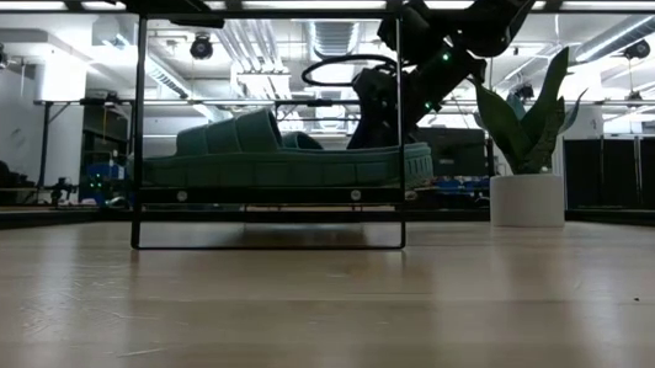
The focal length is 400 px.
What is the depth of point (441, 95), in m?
0.530
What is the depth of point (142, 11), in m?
0.444
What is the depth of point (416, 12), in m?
0.544
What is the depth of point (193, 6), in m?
0.450
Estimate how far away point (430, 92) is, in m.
0.524
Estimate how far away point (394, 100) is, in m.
0.492
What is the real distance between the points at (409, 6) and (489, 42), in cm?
12.4
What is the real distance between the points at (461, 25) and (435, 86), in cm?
8.0
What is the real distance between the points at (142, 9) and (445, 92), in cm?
37.8
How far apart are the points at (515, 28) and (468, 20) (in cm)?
7.1
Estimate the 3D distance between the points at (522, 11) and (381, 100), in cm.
20.2
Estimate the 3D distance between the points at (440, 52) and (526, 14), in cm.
11.6
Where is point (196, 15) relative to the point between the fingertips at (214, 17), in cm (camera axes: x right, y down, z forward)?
-1.4, 0.6, -2.6
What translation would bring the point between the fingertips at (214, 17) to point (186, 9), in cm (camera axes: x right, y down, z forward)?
-2.4, 0.1, -2.9
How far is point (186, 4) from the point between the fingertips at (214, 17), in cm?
3.9
